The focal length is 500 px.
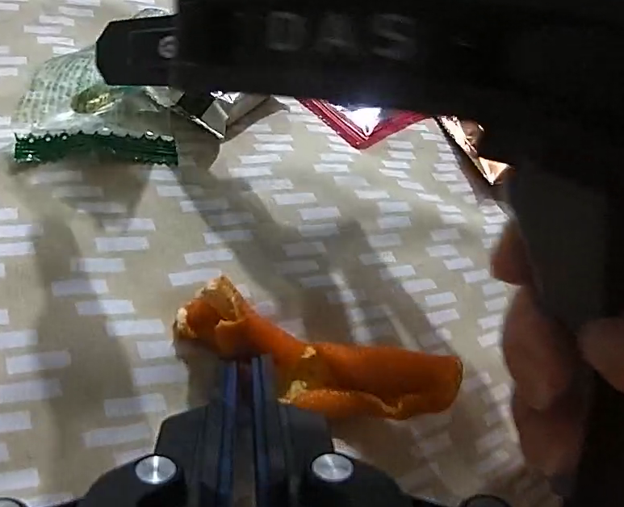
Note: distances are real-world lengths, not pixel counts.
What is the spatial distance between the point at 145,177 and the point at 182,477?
10.5cm

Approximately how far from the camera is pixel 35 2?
0.171 m

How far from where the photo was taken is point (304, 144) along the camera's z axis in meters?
0.199

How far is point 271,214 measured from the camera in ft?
0.548

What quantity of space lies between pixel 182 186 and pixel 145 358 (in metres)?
0.064

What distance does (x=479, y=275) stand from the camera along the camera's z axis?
0.197m

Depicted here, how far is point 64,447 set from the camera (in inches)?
3.74

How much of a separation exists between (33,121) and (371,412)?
138 millimetres

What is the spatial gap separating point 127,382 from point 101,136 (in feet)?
0.273

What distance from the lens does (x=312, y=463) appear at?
8.0 cm

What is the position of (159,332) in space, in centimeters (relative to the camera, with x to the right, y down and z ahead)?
(-3.9, 2.1, 12.4)

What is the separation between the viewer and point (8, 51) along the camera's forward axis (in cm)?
15.4

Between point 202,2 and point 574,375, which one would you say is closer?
point 202,2

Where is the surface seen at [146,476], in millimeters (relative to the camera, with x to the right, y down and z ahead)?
(-27, 37, 73)

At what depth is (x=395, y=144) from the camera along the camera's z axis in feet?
0.748

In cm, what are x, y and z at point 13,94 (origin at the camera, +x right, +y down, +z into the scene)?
(-10.3, -5.7, 14.5)

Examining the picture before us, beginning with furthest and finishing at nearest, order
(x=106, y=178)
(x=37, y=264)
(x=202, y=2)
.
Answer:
1. (x=106, y=178)
2. (x=37, y=264)
3. (x=202, y=2)

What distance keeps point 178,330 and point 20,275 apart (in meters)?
0.045

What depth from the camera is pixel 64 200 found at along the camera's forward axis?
13.3 centimetres

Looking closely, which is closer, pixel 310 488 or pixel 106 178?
pixel 310 488

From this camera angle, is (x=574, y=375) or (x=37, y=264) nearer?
(x=574, y=375)

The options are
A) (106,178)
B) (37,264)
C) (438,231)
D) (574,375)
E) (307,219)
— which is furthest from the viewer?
(438,231)

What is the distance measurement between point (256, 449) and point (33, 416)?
5.2 centimetres
